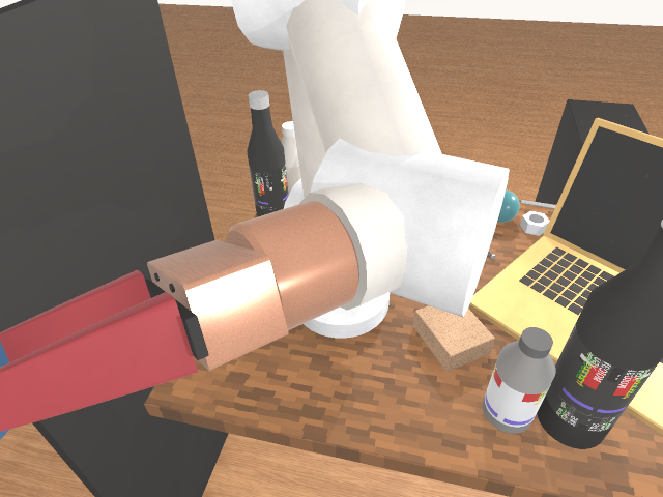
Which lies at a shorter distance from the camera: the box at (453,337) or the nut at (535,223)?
The box
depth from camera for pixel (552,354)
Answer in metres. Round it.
0.61m
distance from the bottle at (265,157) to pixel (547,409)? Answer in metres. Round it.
0.52m
